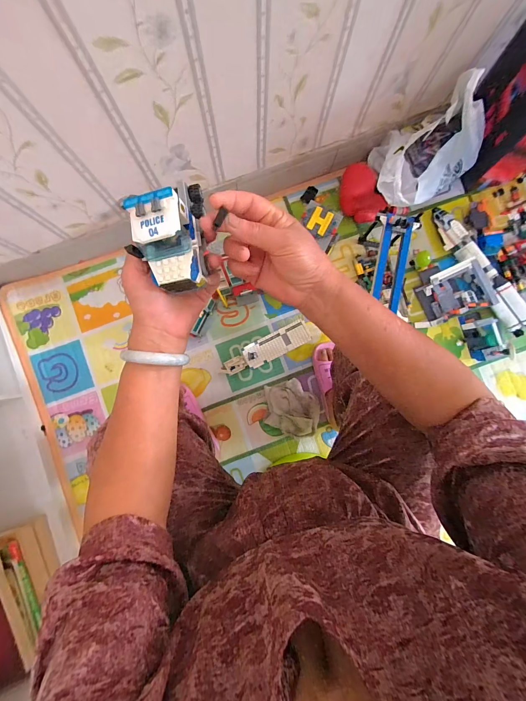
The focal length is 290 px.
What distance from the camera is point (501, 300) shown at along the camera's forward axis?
808 mm

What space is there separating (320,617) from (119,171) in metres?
0.761

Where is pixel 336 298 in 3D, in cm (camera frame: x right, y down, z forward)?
(7.7, -5.4, 29.9)

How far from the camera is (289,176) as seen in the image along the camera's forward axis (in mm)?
808

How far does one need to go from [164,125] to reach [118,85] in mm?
101

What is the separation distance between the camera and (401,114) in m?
0.752

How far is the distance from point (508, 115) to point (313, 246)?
0.814m

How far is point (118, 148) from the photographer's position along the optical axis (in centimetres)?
54.9

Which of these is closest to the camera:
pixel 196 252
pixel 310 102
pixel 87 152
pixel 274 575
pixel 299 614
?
pixel 299 614

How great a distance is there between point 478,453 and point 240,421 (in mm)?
646

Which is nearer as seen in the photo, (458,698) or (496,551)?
(458,698)

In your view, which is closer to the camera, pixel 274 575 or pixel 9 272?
pixel 274 575

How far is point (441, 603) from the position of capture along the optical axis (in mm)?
196

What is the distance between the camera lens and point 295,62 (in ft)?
1.688

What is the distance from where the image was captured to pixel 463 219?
0.874 m

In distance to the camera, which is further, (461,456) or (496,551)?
(461,456)

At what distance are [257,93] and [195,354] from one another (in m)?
0.606

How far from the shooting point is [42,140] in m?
0.481

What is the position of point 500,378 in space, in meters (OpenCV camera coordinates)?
(0.691, 0.082, 0.839)

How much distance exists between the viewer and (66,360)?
2.740 ft

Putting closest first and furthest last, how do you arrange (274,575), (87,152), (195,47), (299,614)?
(299,614)
(274,575)
(195,47)
(87,152)

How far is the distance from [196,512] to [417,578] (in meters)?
0.283

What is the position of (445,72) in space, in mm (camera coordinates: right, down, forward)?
(431, -655, 679)
